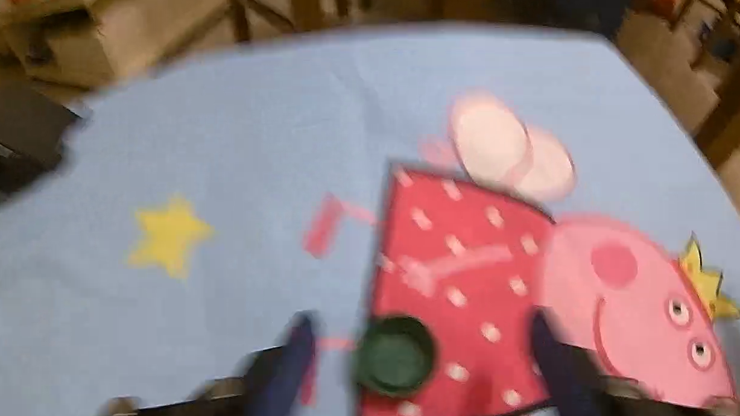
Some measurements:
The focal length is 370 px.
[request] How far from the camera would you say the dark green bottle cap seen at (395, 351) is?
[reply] 143 mm
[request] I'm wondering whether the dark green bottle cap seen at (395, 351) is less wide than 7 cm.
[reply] Yes
